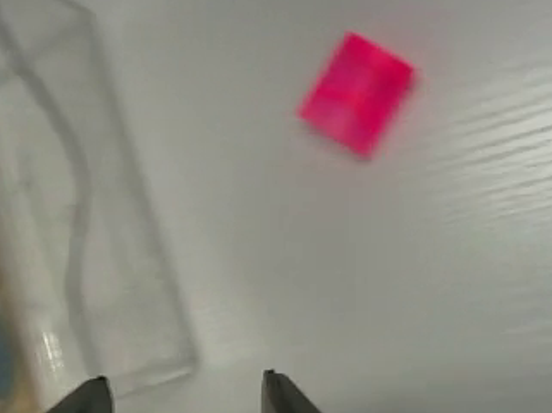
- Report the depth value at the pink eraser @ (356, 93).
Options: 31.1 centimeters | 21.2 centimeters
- 21.2 centimeters
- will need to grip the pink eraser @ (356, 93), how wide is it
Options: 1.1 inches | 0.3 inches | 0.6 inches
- 1.1 inches
